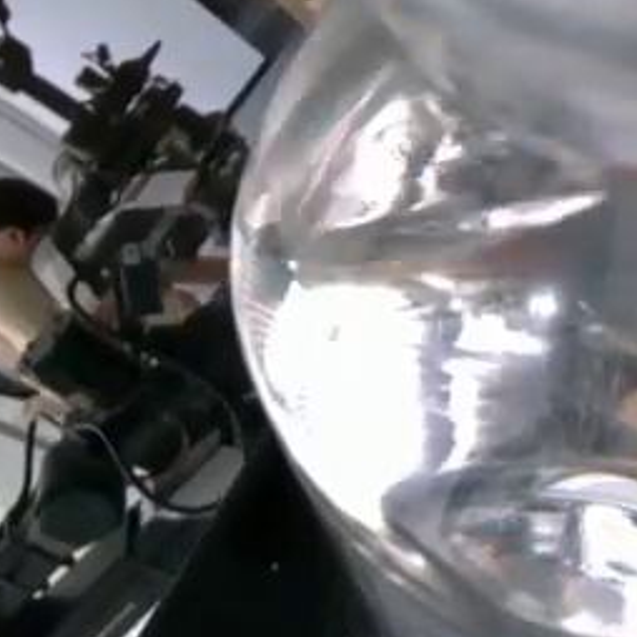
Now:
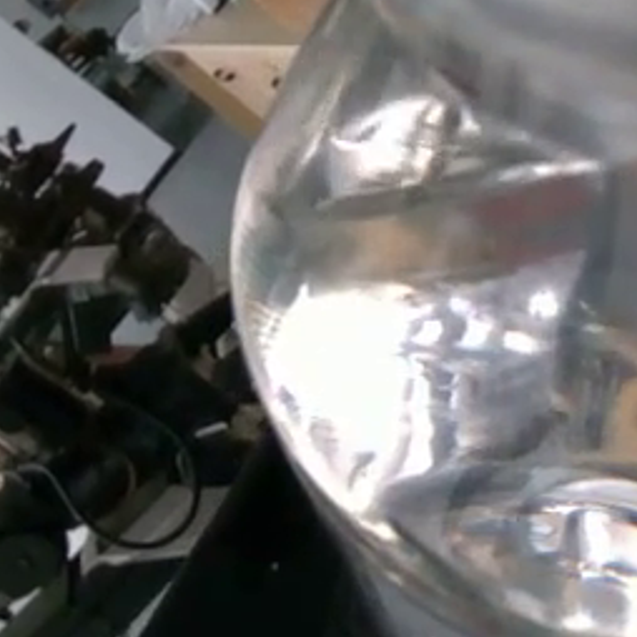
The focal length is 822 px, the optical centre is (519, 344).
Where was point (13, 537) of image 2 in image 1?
[73, 492]
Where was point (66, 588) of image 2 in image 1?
[125, 539]
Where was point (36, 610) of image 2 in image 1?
[99, 557]
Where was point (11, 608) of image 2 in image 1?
[74, 555]
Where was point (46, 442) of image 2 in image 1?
[102, 401]
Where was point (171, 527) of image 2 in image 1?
[219, 494]
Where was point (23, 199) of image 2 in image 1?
[107, 123]
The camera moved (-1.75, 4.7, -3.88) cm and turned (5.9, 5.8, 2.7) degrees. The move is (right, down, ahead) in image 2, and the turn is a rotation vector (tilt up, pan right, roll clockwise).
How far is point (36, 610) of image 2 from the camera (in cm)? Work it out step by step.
Match in image 1: (99, 557)
Lens distortion: too large to triangulate
Depth by eye: about 60.2 cm
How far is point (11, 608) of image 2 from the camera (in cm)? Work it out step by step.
Match in image 1: (74, 555)
Lens distortion: too large to triangulate
Depth by eye: about 60.6 cm
